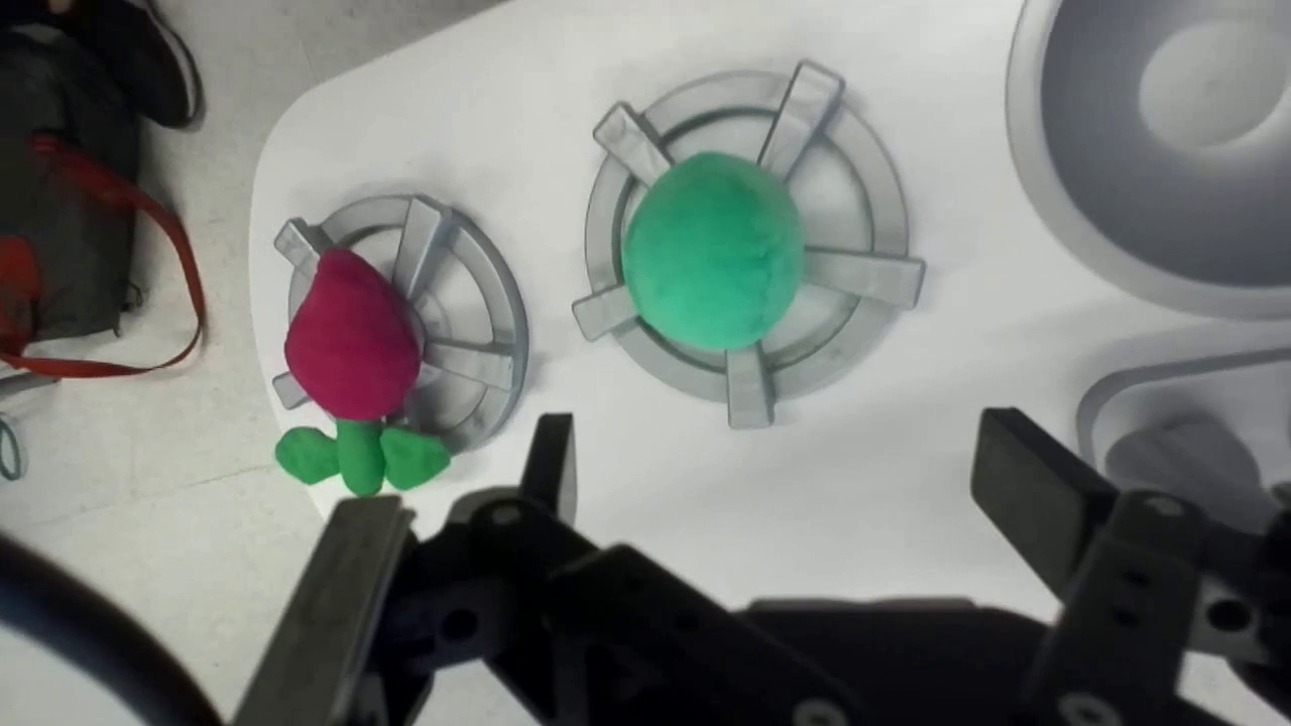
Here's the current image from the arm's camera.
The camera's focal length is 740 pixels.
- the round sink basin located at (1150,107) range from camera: 28.0 cm
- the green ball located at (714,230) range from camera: 25.1 cm
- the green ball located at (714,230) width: 6.3 cm
